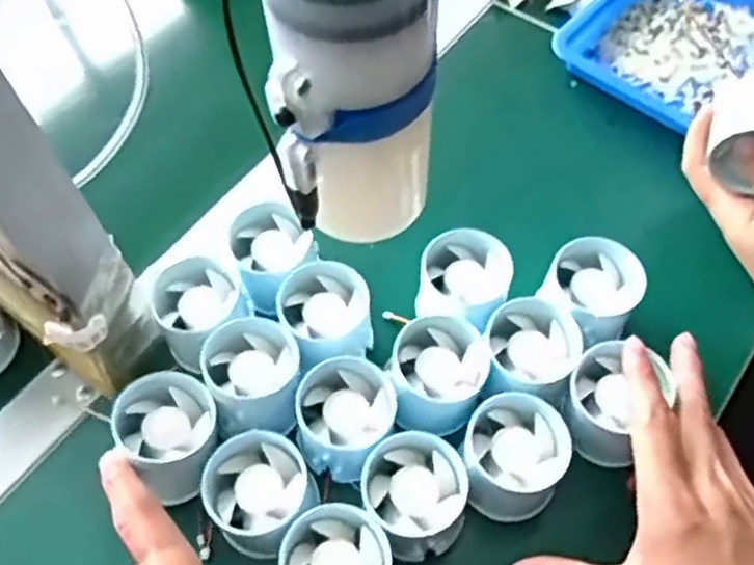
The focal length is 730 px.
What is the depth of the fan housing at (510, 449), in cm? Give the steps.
Opposite edges: (516, 392), (516, 522)
Physical size ~ 6.9 cm
Size in pixels = 522 - 392 = 130 px
Depth = focal length * physical size / size in pixels = 730 * 6.9 / 130 = 38.7 cm
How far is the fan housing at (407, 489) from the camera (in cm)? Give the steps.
Opposite edges: (414, 431), (414, 562)
Physical size ~ 6.8 cm
Size in pixels = 562 - 431 = 131 px
Depth = focal length * physical size / size in pixels = 730 * 6.8 / 131 = 37.9 cm
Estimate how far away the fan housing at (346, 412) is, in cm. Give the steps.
Opposite edges: (346, 356), (346, 484)
Physical size ~ 6.9 cm
Size in pixels = 484 - 356 = 128 px
Depth = focal length * physical size / size in pixels = 730 * 6.9 / 128 = 39.4 cm
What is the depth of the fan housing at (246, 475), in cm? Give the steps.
Opposite edges: (294, 443), (223, 536)
Physical size ~ 6.0 cm
Size in pixels = sqrt((294 - 223)**2 + (536 - 443)**2) = 117 px
Depth = focal length * physical size / size in pixels = 730 * 6.0 / 117 = 37.4 cm
